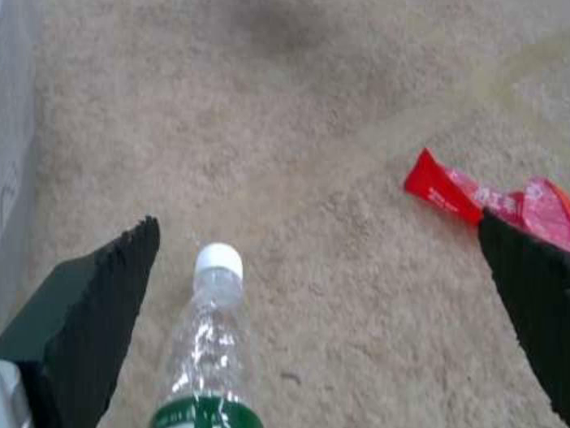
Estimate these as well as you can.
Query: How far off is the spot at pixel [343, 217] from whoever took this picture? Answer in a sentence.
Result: I'd say 35.5 cm.
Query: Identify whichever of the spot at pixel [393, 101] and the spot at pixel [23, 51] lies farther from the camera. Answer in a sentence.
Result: The more distant is the spot at pixel [393, 101].
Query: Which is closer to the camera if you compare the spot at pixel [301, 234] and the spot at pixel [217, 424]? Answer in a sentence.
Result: The closer one is the spot at pixel [217, 424].
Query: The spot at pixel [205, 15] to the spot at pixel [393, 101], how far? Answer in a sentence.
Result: They're about 23.9 cm apart.
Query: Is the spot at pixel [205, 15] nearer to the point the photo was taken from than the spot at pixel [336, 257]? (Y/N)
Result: N
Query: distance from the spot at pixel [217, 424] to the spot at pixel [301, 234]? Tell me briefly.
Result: 17.1 cm
